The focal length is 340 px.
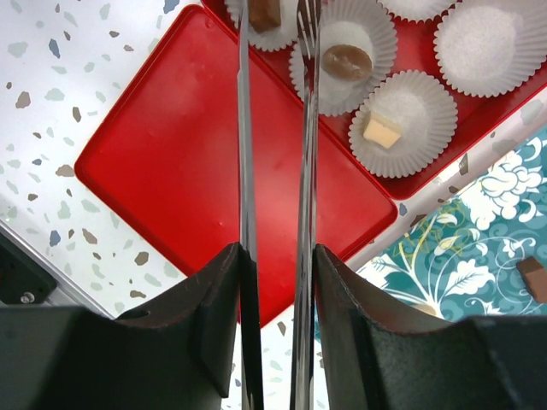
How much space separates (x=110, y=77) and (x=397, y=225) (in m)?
0.29

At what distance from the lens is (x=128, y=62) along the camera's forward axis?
0.29m

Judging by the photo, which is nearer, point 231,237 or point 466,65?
point 466,65

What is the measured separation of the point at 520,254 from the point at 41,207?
47.2 centimetres

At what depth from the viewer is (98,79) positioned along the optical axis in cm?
30.2

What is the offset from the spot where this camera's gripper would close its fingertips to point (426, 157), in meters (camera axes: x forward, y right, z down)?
(0.107, 0.114, -0.058)

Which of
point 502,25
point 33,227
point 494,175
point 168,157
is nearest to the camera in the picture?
point 502,25

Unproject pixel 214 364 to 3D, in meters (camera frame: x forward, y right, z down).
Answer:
(0.087, -0.017, 0.040)

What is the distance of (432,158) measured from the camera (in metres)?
0.25

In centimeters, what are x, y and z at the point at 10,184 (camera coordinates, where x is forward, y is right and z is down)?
(35.2, -28.5, -2.7)

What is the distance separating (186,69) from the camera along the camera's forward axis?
287mm

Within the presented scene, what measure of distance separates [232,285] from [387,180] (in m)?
0.19

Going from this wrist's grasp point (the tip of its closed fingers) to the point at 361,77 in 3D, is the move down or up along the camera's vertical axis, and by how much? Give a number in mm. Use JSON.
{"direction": "up", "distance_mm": 118}

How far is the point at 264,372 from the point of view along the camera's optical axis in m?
0.38

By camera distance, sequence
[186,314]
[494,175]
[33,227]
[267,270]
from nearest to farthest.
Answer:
[186,314] < [494,175] < [267,270] < [33,227]

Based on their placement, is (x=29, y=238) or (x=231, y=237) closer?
(x=231, y=237)

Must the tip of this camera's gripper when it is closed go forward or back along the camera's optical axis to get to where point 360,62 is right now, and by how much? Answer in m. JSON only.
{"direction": "forward", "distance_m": 0.096}

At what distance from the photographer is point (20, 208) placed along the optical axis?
359mm

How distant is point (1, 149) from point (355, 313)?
1.352 ft

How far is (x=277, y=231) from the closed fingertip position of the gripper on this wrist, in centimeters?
17.4

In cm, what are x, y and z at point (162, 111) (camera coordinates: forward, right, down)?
(30.2, -10.6, -8.9)

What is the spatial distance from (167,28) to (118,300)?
288 millimetres

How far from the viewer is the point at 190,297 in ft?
0.28

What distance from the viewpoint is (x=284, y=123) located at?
0.953ft

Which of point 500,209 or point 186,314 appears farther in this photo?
point 500,209

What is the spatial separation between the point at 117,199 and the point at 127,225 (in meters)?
0.03

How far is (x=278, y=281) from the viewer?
34.0cm
